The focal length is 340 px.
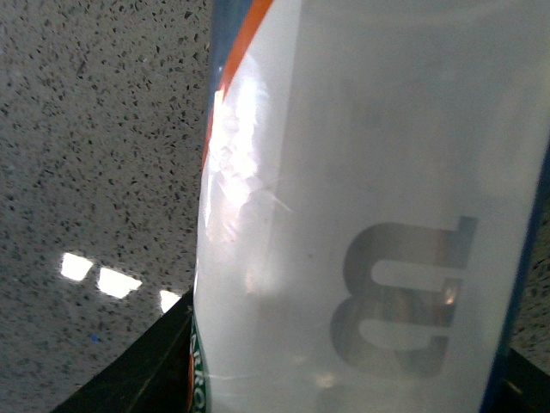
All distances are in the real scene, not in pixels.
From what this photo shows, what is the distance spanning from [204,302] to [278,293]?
0.054 feet

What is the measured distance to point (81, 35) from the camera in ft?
0.479

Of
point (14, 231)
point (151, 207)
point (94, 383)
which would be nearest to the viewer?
point (94, 383)

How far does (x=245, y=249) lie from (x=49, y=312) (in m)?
0.143

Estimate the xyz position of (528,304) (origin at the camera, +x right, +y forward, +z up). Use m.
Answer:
(0.082, 0.110, -0.030)

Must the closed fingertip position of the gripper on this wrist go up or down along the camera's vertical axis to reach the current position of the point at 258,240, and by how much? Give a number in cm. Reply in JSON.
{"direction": "up", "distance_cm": 1.7}

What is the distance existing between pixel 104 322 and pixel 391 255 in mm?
138

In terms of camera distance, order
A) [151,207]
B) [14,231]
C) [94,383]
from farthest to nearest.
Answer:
1. [14,231]
2. [151,207]
3. [94,383]

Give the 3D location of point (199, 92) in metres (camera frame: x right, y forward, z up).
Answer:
(-0.029, 0.133, 0.046)

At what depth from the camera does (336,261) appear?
6.5 cm

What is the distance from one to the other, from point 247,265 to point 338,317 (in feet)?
0.066

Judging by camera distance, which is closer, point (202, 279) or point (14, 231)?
point (202, 279)

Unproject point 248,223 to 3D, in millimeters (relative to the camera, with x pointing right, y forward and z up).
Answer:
(-5, 68, -2)

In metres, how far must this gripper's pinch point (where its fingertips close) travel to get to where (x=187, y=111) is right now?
0.082

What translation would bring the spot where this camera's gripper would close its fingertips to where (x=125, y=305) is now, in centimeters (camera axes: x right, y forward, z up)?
(-7.3, 4.8, -1.8)

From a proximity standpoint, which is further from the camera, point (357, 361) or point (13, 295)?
point (13, 295)

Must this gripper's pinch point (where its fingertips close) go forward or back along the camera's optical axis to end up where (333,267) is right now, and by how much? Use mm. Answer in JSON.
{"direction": "back", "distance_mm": 35}

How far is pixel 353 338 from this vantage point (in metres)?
0.065

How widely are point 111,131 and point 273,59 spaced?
10.5 cm

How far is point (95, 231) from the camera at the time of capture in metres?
0.150

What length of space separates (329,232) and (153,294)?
0.343 feet

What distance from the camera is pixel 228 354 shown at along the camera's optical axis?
0.068 m

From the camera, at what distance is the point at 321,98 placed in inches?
2.59

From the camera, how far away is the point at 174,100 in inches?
5.35

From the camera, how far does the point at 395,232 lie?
6.5 centimetres

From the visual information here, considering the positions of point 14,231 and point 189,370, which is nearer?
point 189,370

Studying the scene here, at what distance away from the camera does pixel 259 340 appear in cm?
6.6
